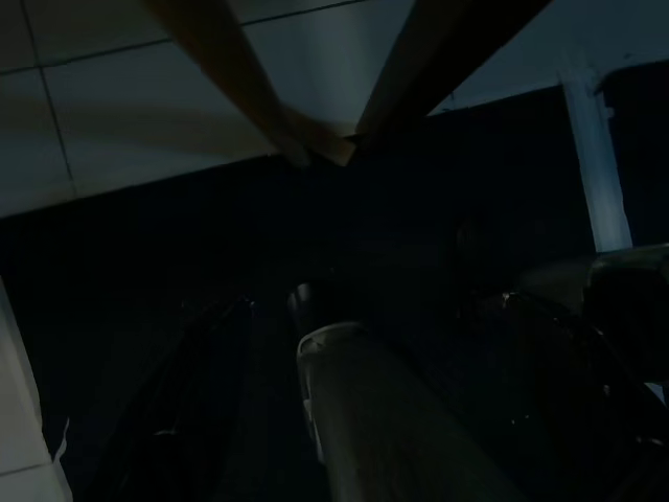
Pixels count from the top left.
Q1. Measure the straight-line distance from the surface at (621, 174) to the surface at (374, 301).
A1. about 43.0 centimeters

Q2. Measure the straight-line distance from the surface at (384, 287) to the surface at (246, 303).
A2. about 53.4 centimeters

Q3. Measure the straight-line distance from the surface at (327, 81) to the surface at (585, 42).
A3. about 39.4 centimeters

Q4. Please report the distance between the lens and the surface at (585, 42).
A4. about 62.9 centimeters

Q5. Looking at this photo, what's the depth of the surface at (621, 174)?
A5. about 64.8 centimeters

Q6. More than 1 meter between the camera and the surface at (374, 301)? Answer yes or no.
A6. no

